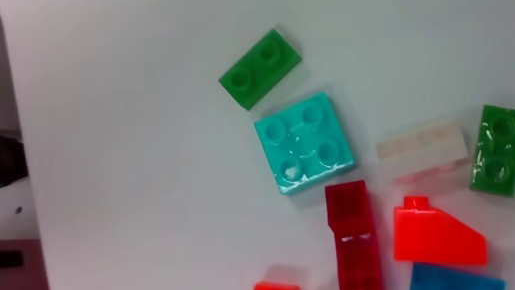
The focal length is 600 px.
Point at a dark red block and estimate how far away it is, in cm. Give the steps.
Location: (355, 249)
Edge pixels: (336, 254), (378, 248)
Apparent size = √((378 − 336)² + (254 − 248)²) = 42 px
Real size ≈ 1.5 cm
Depth = focal length × real size ÷ apparent size = 600 × 1.5 ÷ 42 = 21.4 cm
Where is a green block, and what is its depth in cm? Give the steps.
Location: (261, 69)
Edge pixels: (232, 96), (288, 43)
Apparent size = √((288 − 232)² + (96 − 43)²) = 77 px
Real size ≈ 3.1 cm
Depth = focal length × real size ÷ apparent size = 600 × 3.1 ÷ 77 = 24.2 cm
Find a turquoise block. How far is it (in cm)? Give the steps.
Location: (305, 142)
Edge pixels: (267, 160), (343, 127)
Apparent size = √((343 − 267)² + (160 − 127)²) = 83 px
Real size ≈ 3.2 cm
Depth = focal length × real size ÷ apparent size = 600 × 3.2 ÷ 83 = 23.1 cm
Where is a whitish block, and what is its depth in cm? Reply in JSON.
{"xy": [422, 149], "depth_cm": 22.1}
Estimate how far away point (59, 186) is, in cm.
25.9
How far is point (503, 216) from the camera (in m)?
0.223
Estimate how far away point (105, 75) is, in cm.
26.6
